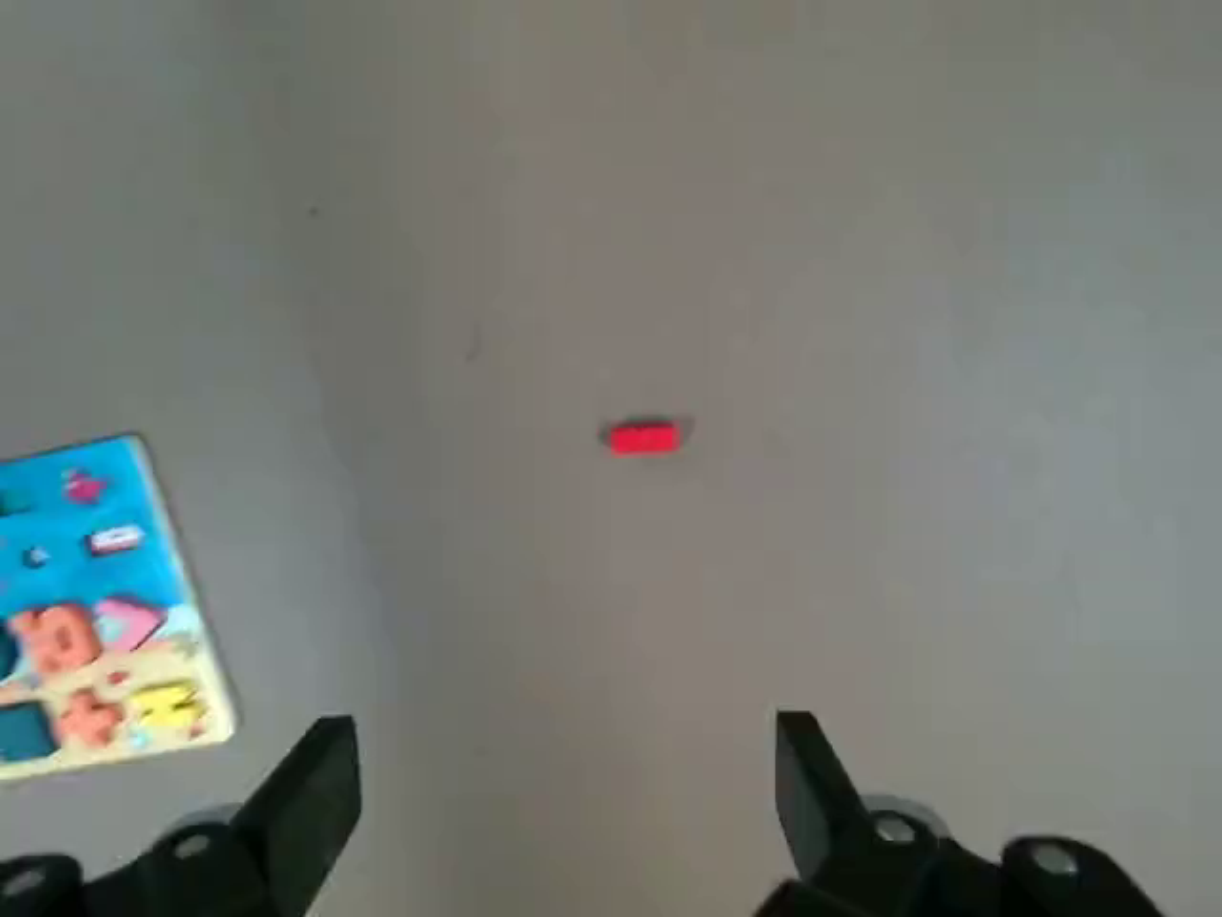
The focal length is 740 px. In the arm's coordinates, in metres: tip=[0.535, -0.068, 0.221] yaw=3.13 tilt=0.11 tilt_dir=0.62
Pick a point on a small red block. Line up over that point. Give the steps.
Small red block: pixel (642, 438)
Spot straight below the gripper: (637, 493)
Gap right in the picture ≈ 0.003 m
Gap up in the picture ≈ 0.029 m
Picture right, in the arm's axes = (cos(yaw), sin(yaw)) = (cos(3.13), sin(3.13)) = (-1.000, 0.012)
Picture up, in the arm's axes = (-sin(yaw), cos(yaw)) = (-0.012, -1.000)
Move = gap right × picture right + gap up × picture up = 0.003 × (-1.000, 0.012) + 0.029 × (-0.012, -1.000) = (-0.003, -0.029) m
New position = tip + move = (0.535, -0.068) + (-0.003, -0.029) = (0.532, -0.097) m
Length of the move = √((-0.003)² + (-0.029)²) = 0.029 m
Lined up before the move (within 0.02 m)? 0.029 ≥ 0.02, so no
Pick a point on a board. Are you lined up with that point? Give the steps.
Board: pixel (111, 677)
Spot straight below the gripper: (637, 493)
Gap right in the picture ≈ -0.296 m
Gap up in the picture ≈ -0.109 m
Picture right, in the arm's axes = (cos(yaw), sin(yaw)) = (cos(3.13), sin(3.13)) = (-1.000, 0.012)
Picture up, in the arm's axes = (-sin(yaw), cos(yaw)) = (-0.012, -1.000)
Move = gap right × picture right + gap up × picture up = -0.296 × (-1.000, 0.012) + (-0.109) × (-0.012, -1.000) = (0.297, 0.105) m
New position = tip + move = (0.535, -0.068) + (0.297, 0.105) = (0.832, 0.037) m
Length of the move = √(0.297² + 0.105²) = 0.315 m
Lined up (within 0.02 m)? 0.315 ≥ 0.02, so no
